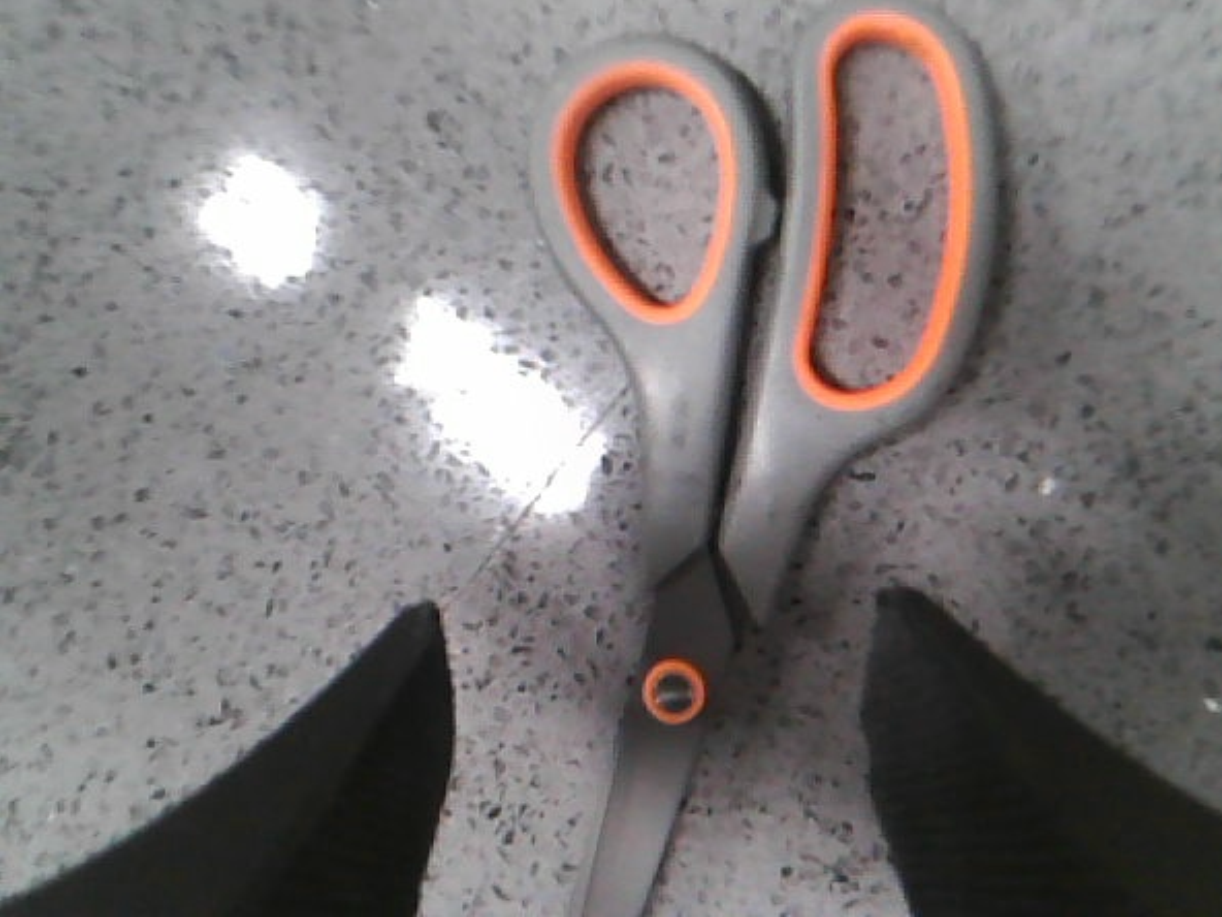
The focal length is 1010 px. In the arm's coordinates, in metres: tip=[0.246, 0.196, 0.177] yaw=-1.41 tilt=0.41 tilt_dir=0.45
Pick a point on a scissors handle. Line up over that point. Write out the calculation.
Scissors handle: at (808, 422)
Spot straight below the gripper: (711, 594)
Offset right in the picture ≈ 0.018 m
Offset up in the picture ≈ 0.030 m
Picture right, in the arm's axes = (cos(yaw), sin(yaw)) = (cos(-1.41), sin(-1.41)) = (0.160, -0.987)
Picture up, in the arm's axes = (-sin(yaw), cos(yaw)) = (0.987, 0.160)
Move = offset right × picture right + offset up × picture up = 0.018 × (0.160, -0.987) + 0.030 × (0.987, 0.160) = (0.032, -0.013) m
Goal = tip + move = (0.246, 0.196) + (0.032, -0.013) = (0.278, 0.183) m
Length of the move = √(0.032² + (-0.013)²) = 0.035 m
Lined up before the move (within 0.02 m)? 0.035 ≥ 0.02, so no
